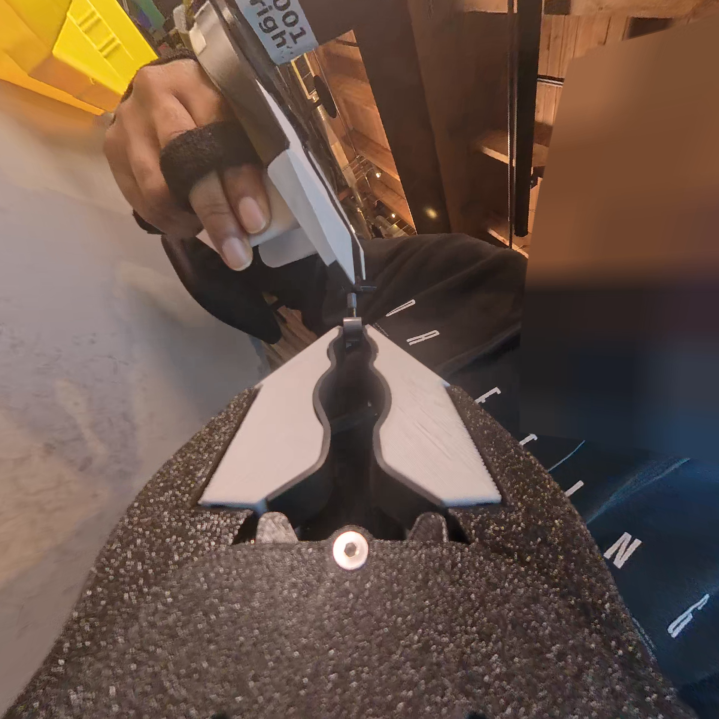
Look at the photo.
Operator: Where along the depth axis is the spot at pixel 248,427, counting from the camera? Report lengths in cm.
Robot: 8.1 centimeters from the camera.
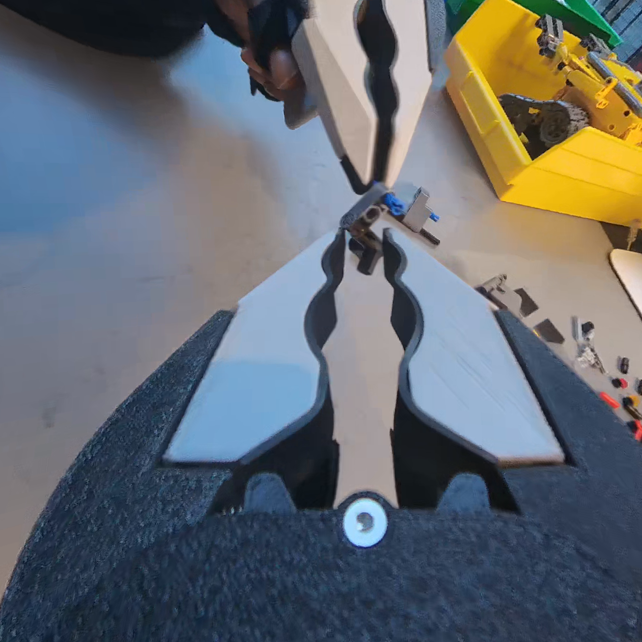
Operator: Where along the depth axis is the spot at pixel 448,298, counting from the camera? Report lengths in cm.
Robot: 9.6 centimeters from the camera.
